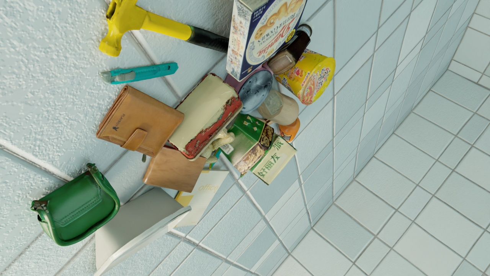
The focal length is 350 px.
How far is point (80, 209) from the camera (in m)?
0.589
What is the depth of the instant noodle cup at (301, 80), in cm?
91.7
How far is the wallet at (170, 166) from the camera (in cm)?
77.6
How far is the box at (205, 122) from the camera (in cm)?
71.8
